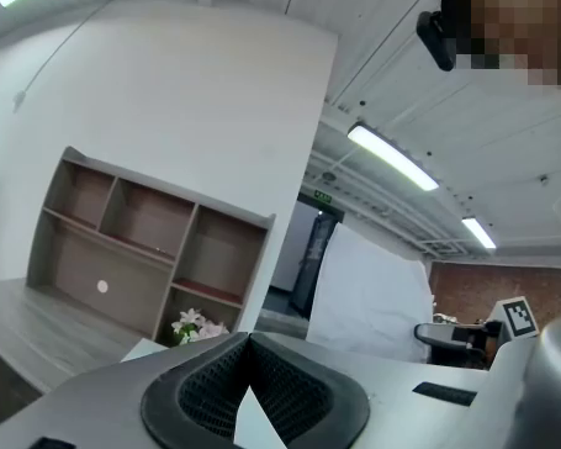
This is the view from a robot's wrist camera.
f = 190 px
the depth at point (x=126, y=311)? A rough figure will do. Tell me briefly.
53 cm.
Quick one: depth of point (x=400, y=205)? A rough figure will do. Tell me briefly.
It's about 318 cm away.
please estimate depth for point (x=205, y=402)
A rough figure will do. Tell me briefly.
6 cm from the camera.
